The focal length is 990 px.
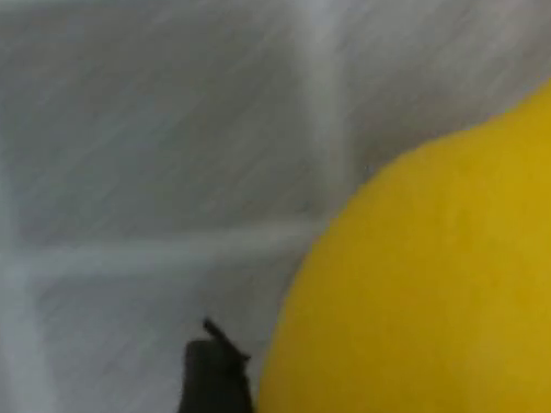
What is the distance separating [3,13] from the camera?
5.61 inches

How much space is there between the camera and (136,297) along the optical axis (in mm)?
150

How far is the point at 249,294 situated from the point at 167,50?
0.125ft

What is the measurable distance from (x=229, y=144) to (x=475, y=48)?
3.7cm

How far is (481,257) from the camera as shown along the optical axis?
8.8 cm

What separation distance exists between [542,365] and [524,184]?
0.055 ft

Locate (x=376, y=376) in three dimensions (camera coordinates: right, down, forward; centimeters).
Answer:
(0.8, 1.4, 8.8)

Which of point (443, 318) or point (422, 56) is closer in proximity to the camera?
point (443, 318)

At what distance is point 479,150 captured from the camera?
0.096m

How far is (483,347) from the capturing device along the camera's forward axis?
84 millimetres

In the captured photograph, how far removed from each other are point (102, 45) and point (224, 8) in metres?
0.019

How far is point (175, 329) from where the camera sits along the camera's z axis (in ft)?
0.494

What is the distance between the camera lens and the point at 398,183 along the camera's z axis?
3.85 inches

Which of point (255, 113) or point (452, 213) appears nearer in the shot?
point (452, 213)

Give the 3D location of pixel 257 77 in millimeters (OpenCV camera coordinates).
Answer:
(-2, -19, 144)

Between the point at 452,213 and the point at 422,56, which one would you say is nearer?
the point at 452,213

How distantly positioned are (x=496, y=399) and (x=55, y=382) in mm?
88

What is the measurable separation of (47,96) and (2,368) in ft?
0.143

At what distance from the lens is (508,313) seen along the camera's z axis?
0.279 ft

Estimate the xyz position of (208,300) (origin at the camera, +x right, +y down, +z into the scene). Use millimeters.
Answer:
(-10, 14, 150)

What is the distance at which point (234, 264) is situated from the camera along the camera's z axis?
149mm
